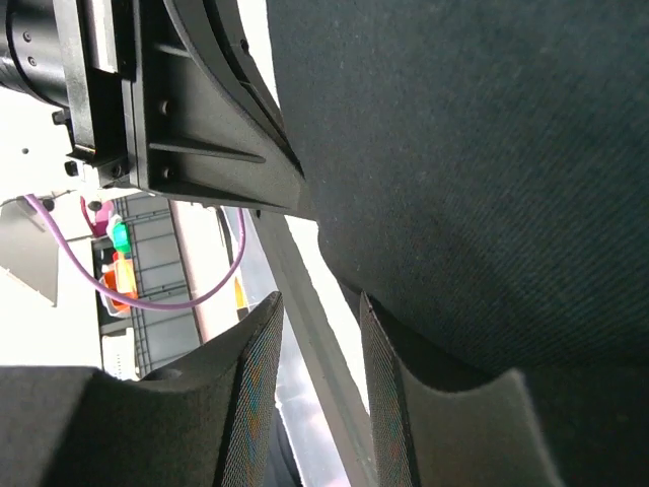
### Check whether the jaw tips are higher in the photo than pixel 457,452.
yes

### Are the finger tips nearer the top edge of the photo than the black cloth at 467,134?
no

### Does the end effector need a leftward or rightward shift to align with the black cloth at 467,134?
right

